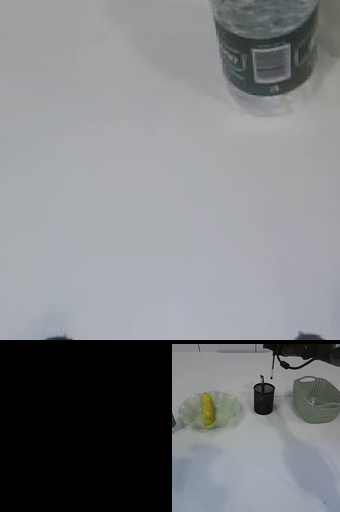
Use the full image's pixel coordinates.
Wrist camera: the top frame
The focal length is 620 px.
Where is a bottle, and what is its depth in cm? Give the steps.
Location: (266, 23)
Edges: (214, 21), (316, 21)
Span in pixels = 316 - 214 = 102 px
True span: about 5.5 cm
Distance from the camera = focal length * true span / span in pixels = 620 * 5.5 / 102 = 33.4 cm
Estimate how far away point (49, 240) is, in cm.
39.4
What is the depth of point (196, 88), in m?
0.419
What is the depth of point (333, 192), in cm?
36.9
